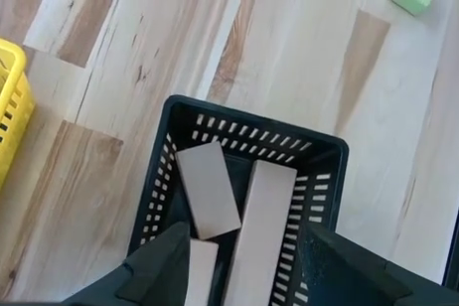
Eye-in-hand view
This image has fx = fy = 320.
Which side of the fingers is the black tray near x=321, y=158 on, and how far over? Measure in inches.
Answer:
It's 2.2 inches right.
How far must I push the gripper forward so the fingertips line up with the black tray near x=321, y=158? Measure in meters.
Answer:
Something like 0.104 meters.
